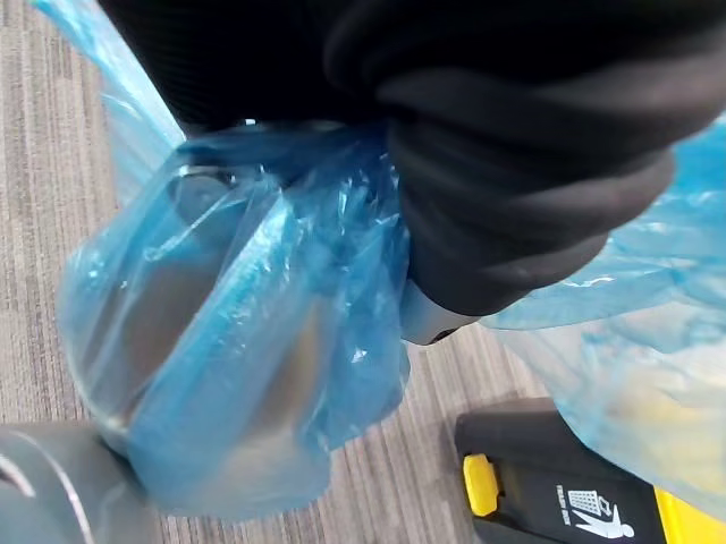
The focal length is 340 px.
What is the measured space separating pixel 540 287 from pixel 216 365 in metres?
0.069

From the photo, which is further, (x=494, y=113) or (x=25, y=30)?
(x=25, y=30)

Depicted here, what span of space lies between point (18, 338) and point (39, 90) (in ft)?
1.220

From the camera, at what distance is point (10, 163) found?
0.473 meters

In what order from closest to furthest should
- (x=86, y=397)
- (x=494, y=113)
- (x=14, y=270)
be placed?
(x=494, y=113)
(x=86, y=397)
(x=14, y=270)

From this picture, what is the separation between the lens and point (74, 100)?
0.531 m

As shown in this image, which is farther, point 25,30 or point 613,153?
point 25,30

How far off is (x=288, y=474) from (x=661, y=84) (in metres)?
0.100

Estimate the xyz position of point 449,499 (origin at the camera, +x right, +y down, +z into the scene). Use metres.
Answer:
(0.168, 0.472, 0.744)

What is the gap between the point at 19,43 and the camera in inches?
19.87

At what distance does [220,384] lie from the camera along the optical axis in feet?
0.236

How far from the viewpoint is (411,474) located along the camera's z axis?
70.4 centimetres

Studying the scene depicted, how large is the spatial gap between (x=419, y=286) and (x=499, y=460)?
2.610 feet

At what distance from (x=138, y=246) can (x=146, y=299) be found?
12mm

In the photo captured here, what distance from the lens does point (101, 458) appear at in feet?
0.212

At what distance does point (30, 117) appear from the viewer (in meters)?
0.496

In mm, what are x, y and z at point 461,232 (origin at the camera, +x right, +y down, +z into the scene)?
(16, -9, 61)

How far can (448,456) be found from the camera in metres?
0.771

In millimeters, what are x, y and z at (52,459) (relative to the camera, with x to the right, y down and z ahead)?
(-62, 35, 66)

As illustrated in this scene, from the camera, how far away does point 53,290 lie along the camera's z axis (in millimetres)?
473

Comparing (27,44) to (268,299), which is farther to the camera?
(27,44)

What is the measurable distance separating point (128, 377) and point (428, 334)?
0.073 m

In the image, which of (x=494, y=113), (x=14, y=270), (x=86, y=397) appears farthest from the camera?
(x=14, y=270)
